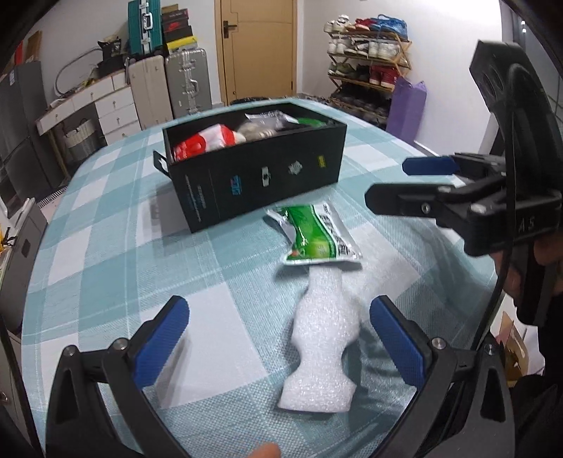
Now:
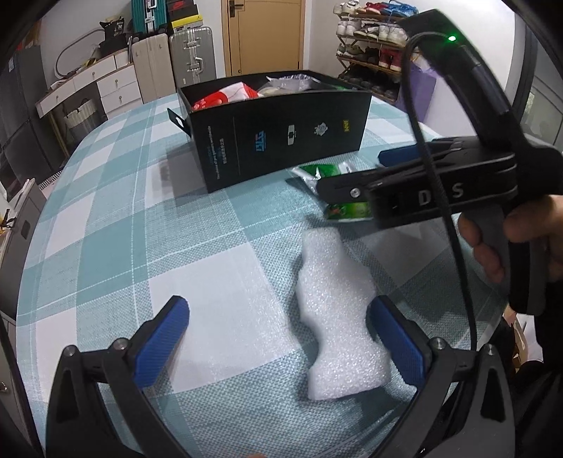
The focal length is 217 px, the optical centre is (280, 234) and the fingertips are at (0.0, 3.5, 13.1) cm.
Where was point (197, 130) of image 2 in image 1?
[176, 180]
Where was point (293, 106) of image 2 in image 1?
[266, 149]
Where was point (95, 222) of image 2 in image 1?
[93, 255]
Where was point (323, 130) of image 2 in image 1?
[298, 168]
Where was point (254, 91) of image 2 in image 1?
[231, 133]
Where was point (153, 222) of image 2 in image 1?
[144, 260]
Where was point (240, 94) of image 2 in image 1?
[217, 139]
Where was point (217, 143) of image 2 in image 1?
[196, 191]
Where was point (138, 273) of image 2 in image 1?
[131, 307]
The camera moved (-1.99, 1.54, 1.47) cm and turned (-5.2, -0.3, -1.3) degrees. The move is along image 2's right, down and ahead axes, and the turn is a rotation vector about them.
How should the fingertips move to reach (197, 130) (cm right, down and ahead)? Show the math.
In image 1: (176, 180)
Lens distortion: too large to triangulate
Depth: about 13.0 cm
Right of the camera: about -5.7 cm
Down from the camera: about -7.2 cm
From the fingertips = (right, down, depth) - fingertips = (-5.7, -7.2, 13.0) - (0.0, 3.5, 13.1) = (-5.7, -10.7, -0.1) cm
Between the fingers? no
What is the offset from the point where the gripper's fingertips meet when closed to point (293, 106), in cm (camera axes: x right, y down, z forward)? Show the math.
In image 1: (266, 149)
Lens distortion: too large to triangulate
Depth: about 15.1 cm
Right of the camera: about 1.0 cm
Down from the camera: about -10.2 cm
From the fingertips = (right, down, depth) - fingertips = (1.0, -10.2, 15.1) - (0.0, 3.5, 13.1) = (1.0, -13.7, 2.0) cm
Between the fingers? no
